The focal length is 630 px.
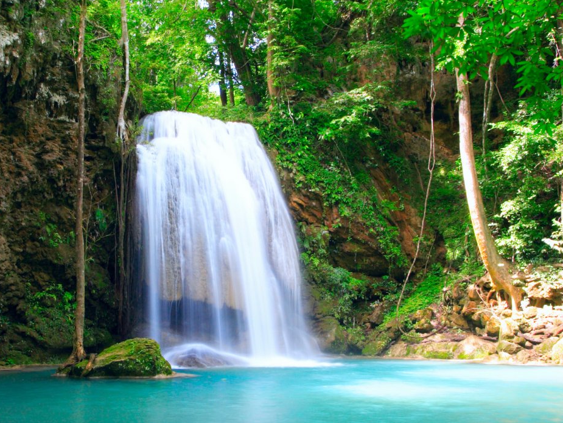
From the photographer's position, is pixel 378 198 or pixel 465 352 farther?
pixel 378 198

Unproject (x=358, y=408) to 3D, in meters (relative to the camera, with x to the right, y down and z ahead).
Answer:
(1.02, 2.58, 8.21)

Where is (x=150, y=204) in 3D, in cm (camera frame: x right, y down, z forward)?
(-329, -17, 1571)

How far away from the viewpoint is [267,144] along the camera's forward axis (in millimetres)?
18838

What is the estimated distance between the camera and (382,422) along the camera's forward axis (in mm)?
7172

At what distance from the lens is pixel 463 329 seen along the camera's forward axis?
16.2m

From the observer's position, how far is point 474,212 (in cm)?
1542

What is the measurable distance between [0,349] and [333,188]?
32.6ft

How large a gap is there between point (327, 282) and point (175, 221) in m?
4.78

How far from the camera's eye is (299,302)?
17226 millimetres

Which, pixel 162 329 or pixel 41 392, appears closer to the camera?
pixel 41 392

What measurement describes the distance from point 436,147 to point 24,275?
42.3 feet

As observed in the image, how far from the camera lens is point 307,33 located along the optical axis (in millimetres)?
21957

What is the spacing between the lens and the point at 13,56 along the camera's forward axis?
1312 centimetres

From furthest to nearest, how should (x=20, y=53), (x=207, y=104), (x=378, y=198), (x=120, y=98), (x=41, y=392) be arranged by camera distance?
(x=207, y=104) → (x=378, y=198) → (x=120, y=98) → (x=20, y=53) → (x=41, y=392)

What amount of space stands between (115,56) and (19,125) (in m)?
3.80

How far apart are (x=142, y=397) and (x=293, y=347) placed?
25.1 feet

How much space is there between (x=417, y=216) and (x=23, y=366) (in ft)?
39.7

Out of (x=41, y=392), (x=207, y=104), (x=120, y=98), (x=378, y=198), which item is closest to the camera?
(x=41, y=392)

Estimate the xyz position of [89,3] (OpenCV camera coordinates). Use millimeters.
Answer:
(-5507, -5981, 17988)

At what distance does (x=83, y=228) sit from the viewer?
13842 mm

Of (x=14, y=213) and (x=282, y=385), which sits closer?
(x=282, y=385)

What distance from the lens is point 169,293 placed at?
15.3 metres
